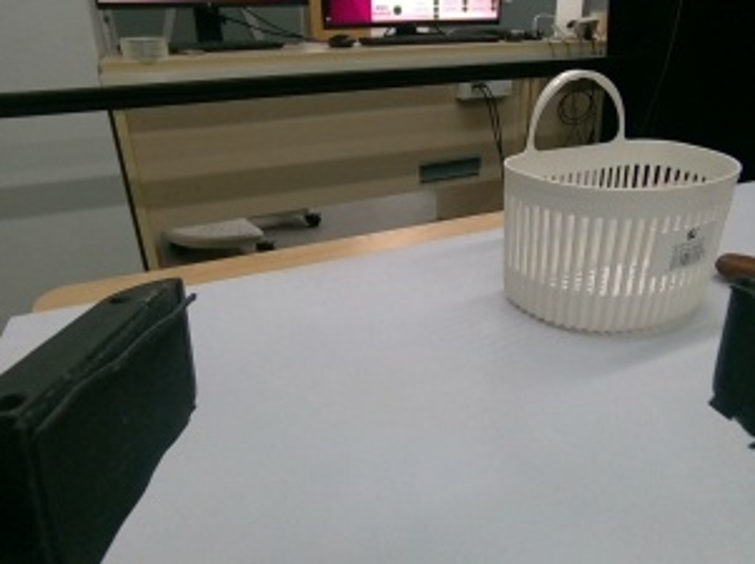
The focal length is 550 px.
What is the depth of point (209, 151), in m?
1.39
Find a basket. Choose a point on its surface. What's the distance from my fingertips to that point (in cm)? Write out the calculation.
Where the fingertips would meet: pixel (440, 299), depth ≈ 11.4 cm
Basket: pixel (618, 206), depth ≈ 31.6 cm
Ahead = object depth - fingertip depth = 31.6 - 11.4 = 20.2 cm
Right of the fingertips ≈ 12.0 cm
Down from the fingertips ≈ -4.0 cm
Distance = sqrt(ahead^2 + right^2 + down^2) = sqrt(20.2^2 + 12.0^2 + (-4.0)^2) = 23.8 cm
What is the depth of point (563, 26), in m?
1.73
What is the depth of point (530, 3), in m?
2.58
